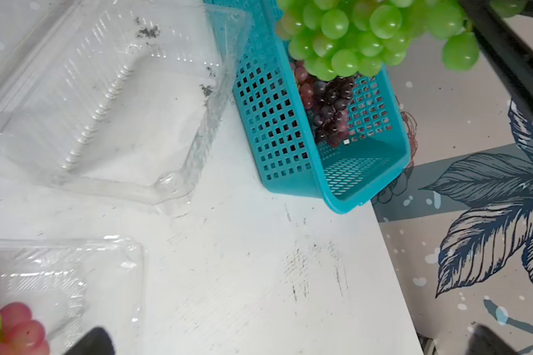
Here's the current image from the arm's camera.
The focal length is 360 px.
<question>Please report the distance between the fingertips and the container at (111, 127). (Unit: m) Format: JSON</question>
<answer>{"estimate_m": 0.269}</answer>
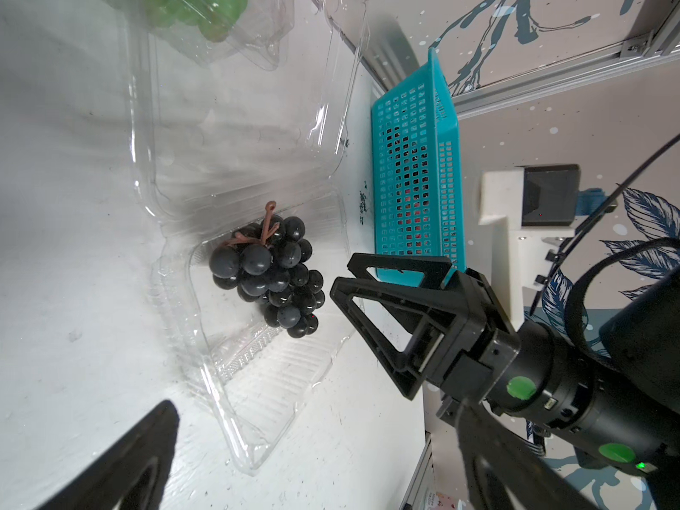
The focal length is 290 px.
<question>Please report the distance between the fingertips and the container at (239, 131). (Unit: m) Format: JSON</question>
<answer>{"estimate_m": 0.208}</answer>
